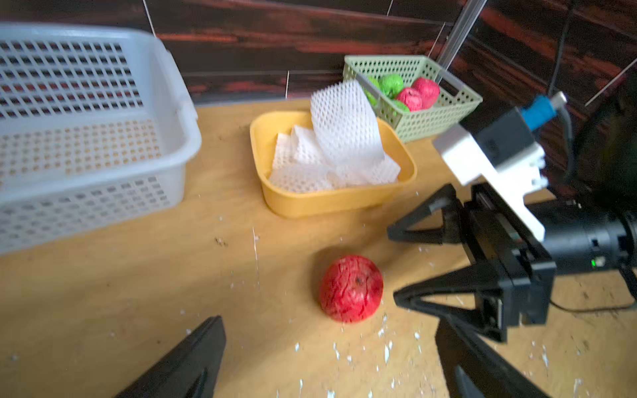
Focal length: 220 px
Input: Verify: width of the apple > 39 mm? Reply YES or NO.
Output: YES
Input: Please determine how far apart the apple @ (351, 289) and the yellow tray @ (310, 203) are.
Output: about 118 mm
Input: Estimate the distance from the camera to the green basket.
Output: about 479 mm
